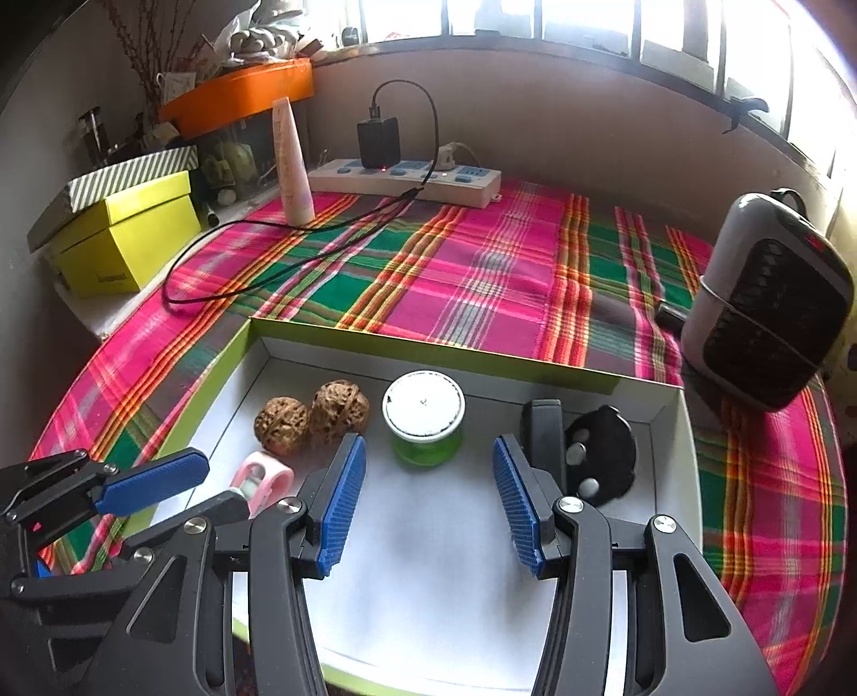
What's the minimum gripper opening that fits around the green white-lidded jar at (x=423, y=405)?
Approx. 1.2 inches
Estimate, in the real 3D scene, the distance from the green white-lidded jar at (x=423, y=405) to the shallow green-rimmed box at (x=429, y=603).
Approx. 3.4 inches
